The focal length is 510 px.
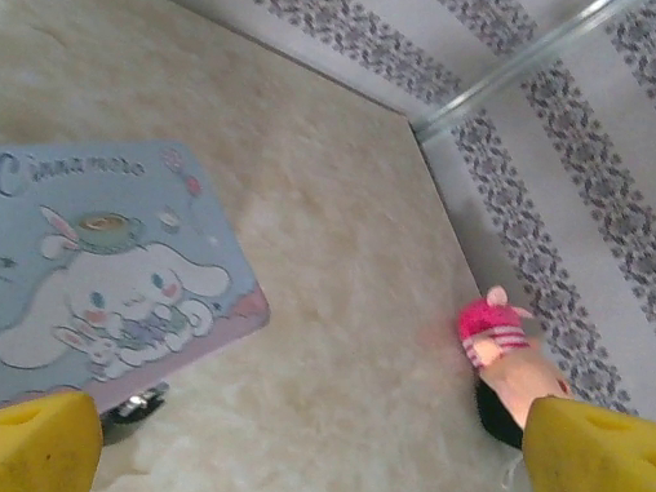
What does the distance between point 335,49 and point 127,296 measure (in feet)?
1.754

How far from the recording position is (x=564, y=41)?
0.778m

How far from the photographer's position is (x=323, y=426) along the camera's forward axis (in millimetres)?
405

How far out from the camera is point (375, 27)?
66.9 cm

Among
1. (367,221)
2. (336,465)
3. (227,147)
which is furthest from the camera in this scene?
(367,221)

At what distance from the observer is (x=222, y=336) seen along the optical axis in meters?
0.273

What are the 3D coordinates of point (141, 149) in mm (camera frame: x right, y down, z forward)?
(-108, -56, 287)

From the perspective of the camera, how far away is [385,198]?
2.196 ft

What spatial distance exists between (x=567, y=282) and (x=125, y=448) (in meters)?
0.666

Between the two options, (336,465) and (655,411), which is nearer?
(336,465)

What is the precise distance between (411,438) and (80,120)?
0.394 m

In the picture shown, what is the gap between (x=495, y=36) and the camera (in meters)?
0.759

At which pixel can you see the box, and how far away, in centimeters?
(60,271), 22.1 centimeters

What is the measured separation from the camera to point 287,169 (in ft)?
1.737

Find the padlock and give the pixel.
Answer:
(133, 407)

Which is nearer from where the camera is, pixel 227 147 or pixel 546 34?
pixel 227 147

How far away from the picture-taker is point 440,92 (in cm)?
84.8

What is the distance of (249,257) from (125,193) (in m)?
0.173

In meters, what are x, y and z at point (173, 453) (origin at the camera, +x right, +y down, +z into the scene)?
(-0.093, 0.125, 0.303)
